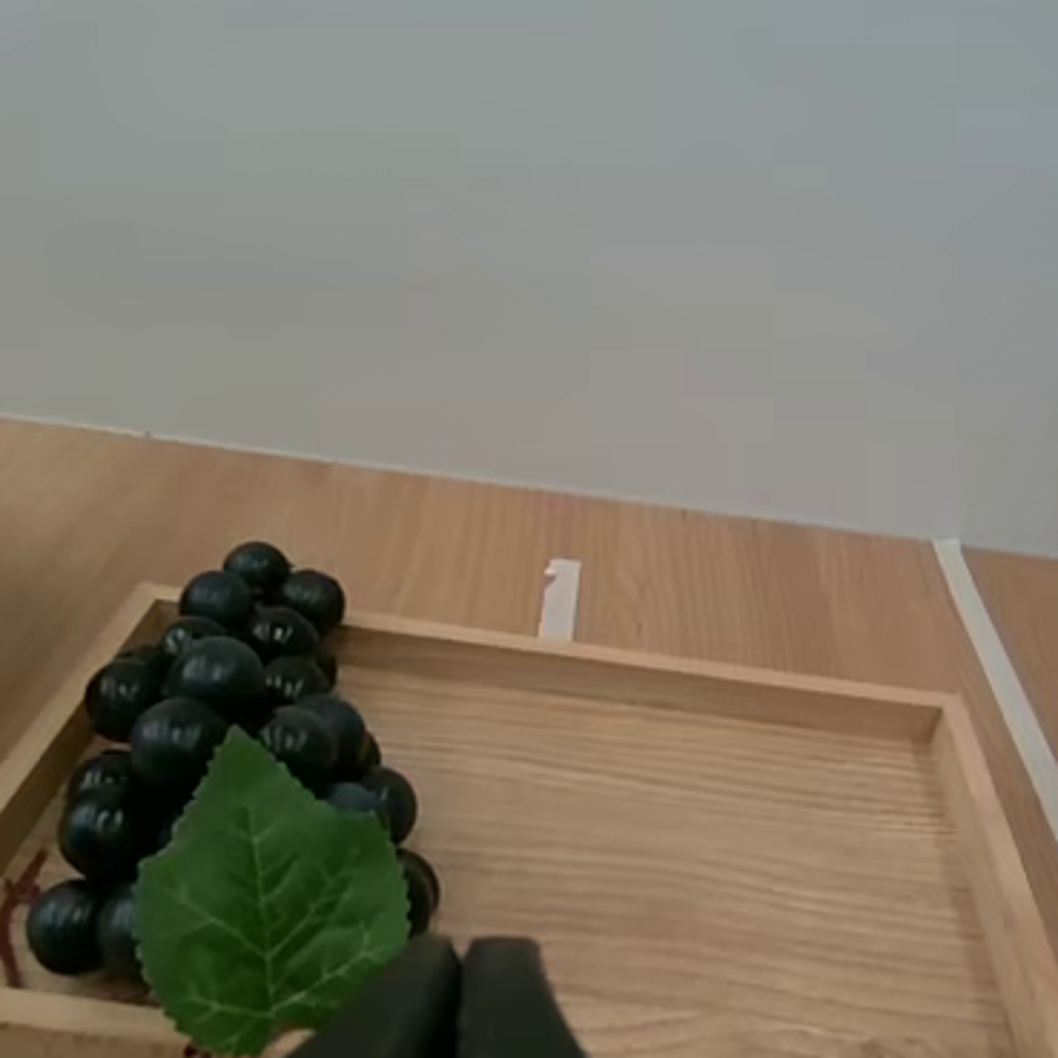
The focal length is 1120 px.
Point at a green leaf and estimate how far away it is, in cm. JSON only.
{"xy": [276, 893], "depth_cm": 21.9}
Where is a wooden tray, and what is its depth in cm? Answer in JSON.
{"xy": [758, 870], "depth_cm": 29.9}
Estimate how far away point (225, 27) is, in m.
0.385
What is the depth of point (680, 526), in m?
0.471
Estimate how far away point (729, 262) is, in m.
0.426
